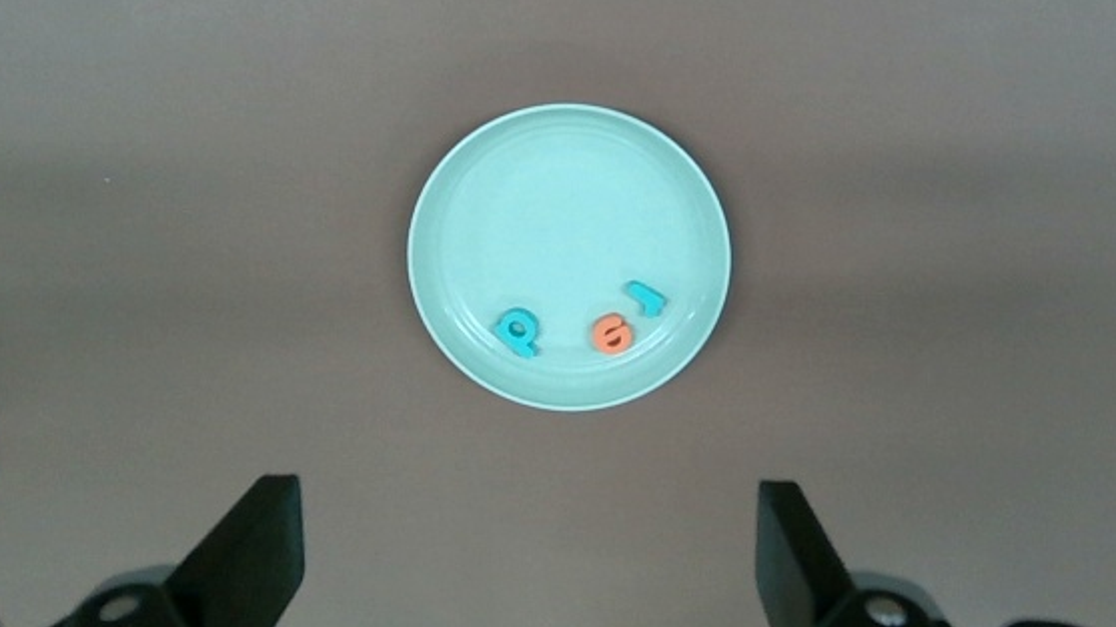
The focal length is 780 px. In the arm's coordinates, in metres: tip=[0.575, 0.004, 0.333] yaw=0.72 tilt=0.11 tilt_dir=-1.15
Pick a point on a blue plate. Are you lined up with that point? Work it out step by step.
Blue plate: at (572, 237)
Where the gripper would land: (583, 193)
Gap right in the picture ≈ -0.008 m
Gap up in the picture ≈ -0.029 m
Picture right, in the arm's axes = (cos(yaw), sin(yaw)) = (cos(0.72), sin(0.72)) = (0.752, 0.659)
Picture up, in the arm's axes = (-sin(yaw), cos(yaw)) = (-0.659, 0.752)
Move = gap right * picture right + gap up * picture up = -0.008 * (0.752, 0.659) + (-0.029) * (-0.659, 0.752) = (0.013, -0.027) m
Target = tip + move = (0.575, 0.004) + (0.013, -0.027) = (0.588, -0.023) m
Length of the move = sqrt(0.013^2 + (-0.027)^2) = 0.030 m
Lined up (within 0.02 m)? 0.030 >= 0.02, so no
